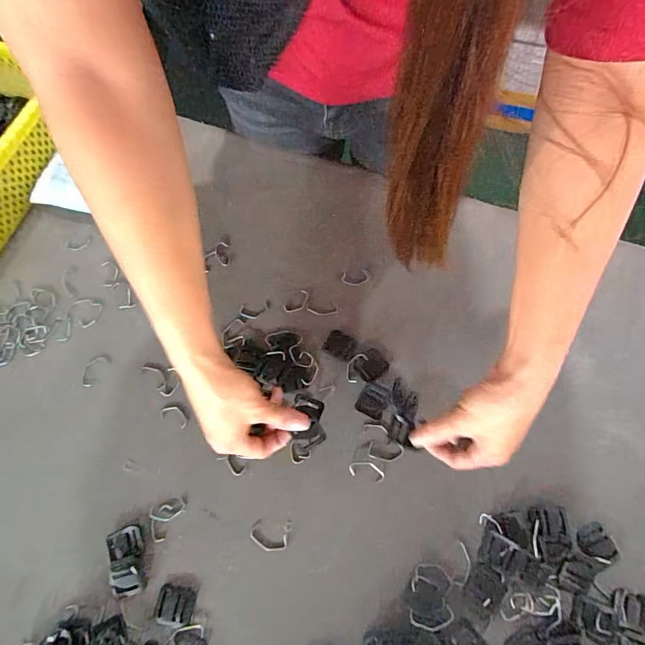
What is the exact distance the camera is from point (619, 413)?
0.398 m

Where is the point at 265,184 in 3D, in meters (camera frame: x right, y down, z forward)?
(-0.075, -0.186, 0.535)

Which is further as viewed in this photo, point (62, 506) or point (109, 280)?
point (109, 280)

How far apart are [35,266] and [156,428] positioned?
0.912ft

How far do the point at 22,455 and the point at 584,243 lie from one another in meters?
0.572

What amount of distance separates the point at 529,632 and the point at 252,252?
1.585 feet

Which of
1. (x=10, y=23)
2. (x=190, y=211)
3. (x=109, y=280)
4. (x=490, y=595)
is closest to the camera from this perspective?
(x=10, y=23)

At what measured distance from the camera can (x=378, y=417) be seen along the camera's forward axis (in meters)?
0.419

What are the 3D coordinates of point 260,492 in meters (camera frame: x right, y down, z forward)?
(-0.062, 0.174, 0.411)

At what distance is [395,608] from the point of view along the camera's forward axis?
363 millimetres

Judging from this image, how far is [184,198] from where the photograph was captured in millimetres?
305

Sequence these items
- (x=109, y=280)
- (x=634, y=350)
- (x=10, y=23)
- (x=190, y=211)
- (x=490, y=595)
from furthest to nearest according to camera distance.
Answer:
(x=109, y=280) > (x=634, y=350) > (x=490, y=595) > (x=190, y=211) > (x=10, y=23)

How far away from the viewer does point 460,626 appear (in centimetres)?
35.1

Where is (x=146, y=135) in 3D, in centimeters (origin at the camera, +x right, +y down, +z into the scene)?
(-11.8, -12.8, 27.5)

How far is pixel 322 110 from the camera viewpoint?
41.8 cm

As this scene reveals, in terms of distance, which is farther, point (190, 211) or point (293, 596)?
point (293, 596)

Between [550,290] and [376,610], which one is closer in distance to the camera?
[550,290]

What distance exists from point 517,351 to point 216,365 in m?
0.235

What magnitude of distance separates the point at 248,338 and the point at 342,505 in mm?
207

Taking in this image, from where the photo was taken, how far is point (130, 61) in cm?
25.6

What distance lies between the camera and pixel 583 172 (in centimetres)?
24.2

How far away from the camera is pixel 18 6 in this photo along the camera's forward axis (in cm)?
21.8

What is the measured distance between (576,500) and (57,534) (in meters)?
0.517
